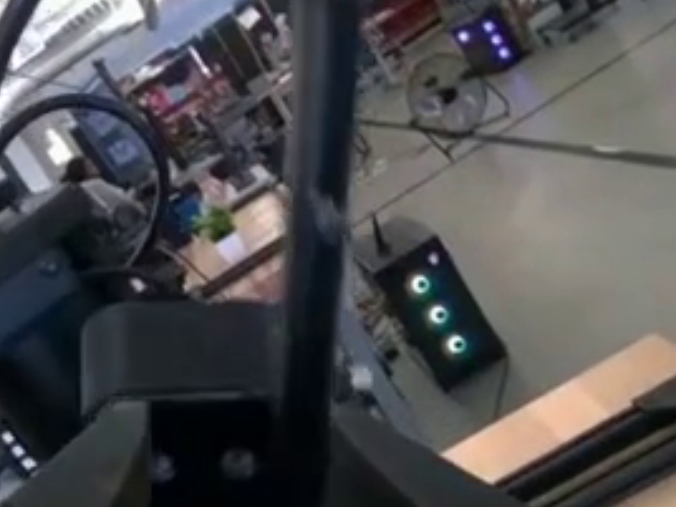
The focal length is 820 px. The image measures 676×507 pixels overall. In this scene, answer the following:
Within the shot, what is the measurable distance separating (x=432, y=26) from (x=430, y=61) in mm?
294

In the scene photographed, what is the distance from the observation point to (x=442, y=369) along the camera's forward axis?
2.835 m

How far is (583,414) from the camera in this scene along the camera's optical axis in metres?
0.797

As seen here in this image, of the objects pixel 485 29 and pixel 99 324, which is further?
pixel 485 29

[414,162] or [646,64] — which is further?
[414,162]

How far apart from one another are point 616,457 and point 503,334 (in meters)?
2.333

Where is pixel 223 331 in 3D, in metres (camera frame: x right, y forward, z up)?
(-0.025, 0.178, -0.017)

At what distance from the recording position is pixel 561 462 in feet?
2.357

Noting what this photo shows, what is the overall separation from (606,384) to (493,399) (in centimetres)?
188.6

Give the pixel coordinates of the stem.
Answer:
(324, 104)

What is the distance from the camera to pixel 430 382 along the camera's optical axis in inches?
117.19

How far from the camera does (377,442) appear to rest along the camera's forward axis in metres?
0.093

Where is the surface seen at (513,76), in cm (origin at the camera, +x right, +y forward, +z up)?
(120.7, 632.9, 125.6)

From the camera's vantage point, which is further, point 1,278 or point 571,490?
point 571,490

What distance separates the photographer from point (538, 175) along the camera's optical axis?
14.211 ft

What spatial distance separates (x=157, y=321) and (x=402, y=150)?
6069 millimetres

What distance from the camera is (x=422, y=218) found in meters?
4.741

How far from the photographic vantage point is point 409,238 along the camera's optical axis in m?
2.841
